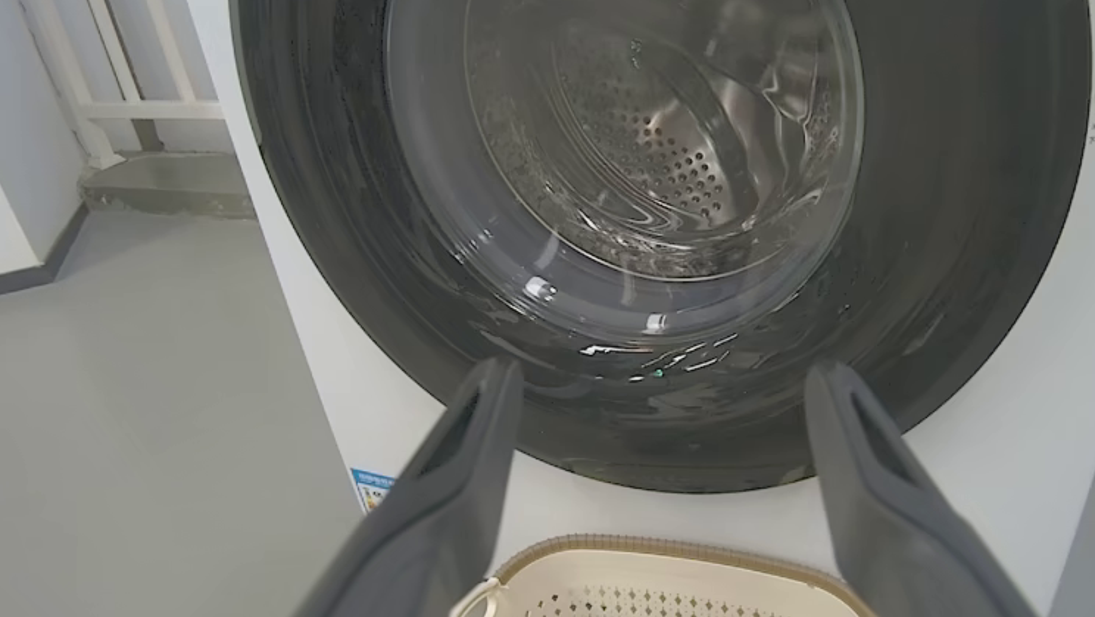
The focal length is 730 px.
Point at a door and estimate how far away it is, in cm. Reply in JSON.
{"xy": [966, 100], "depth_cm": 31.4}
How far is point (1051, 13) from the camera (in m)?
0.279
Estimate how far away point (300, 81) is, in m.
0.439
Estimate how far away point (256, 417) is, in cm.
92.8
